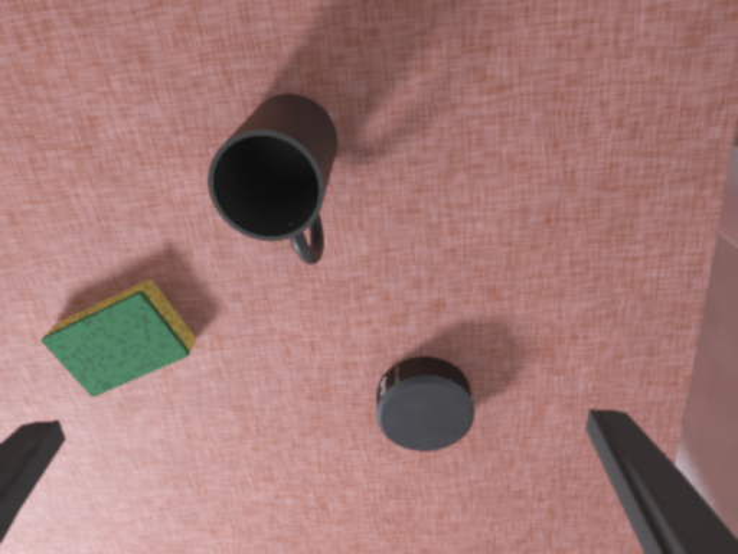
**Question:** Work out how far the point at 152,256 is from the camera's viewpoint.
**Answer:** 18 inches

**Question:** Which is the more distant of the sponge located at 120,339 and the point at 728,245?
**Answer:** the point at 728,245

**Question:** distance from the can located at 424,404 to the point at 728,245?
**Answer:** 22 inches

**Question:** Camera-to-point at 195,235 range?
**Answer:** 18 inches

